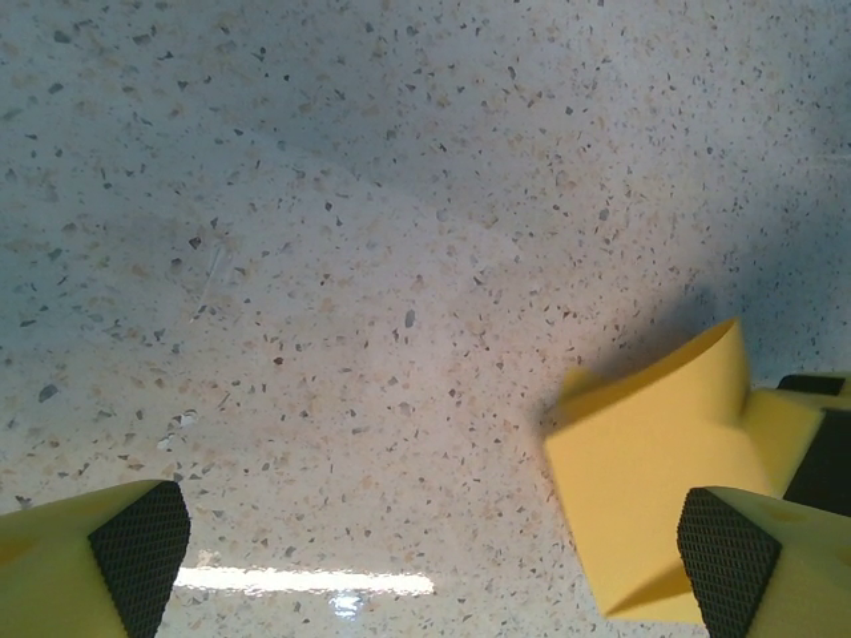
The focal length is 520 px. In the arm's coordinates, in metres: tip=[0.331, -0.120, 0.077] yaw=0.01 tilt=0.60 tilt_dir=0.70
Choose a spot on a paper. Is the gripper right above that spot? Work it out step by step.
Paper: pixel (652, 465)
Where the gripper would land: (327, 413)
Gap right in the picture: about 0.120 m
Gap up in the picture: about -0.031 m
Picture right, in the arm's axes = (cos(yaw), sin(yaw)) = (cos(0.01), sin(0.01)) = (1.000, 0.010)
Picture up, in the arm's axes = (-sin(yaw), cos(yaw)) = (-0.010, 1.000)
Move = gap right * picture right + gap up * picture up = 0.120 * (1.000, 0.010) + (-0.031) * (-0.010, 1.000) = (0.120, -0.030) m
New position = tip + move = (0.331, -0.120) + (0.120, -0.030) = (0.451, -0.150) m
Length of the move = sqrt(0.120^2 + (-0.030)^2) = 0.124 m
Lined up (within 0.02 m)? 0.124 >= 0.02, so no
